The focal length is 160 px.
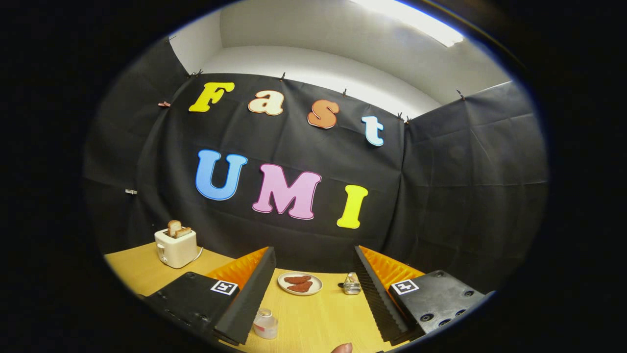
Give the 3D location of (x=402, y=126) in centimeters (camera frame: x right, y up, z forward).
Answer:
(70.1, 53.5, 111.7)

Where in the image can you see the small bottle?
(265, 323)

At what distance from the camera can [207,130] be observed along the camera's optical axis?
2.626 feet

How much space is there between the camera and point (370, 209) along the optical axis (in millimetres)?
941

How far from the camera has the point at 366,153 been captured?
992mm

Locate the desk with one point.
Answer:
(313,318)

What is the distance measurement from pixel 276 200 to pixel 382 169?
703mm

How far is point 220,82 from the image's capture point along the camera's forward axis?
0.83 metres

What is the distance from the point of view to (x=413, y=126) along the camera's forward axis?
1.05m

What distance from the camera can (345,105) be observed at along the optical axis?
1.02m

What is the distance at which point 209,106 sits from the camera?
812mm

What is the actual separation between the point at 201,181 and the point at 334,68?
1.60m

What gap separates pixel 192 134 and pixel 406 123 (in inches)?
64.00

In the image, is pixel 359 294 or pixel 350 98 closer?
pixel 359 294

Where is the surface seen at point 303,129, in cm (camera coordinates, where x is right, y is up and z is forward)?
(-8.5, 37.4, 92.7)

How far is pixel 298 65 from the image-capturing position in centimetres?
109.7

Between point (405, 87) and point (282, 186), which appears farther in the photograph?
point (405, 87)

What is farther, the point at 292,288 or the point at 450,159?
the point at 450,159

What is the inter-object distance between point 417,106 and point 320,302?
207.5cm
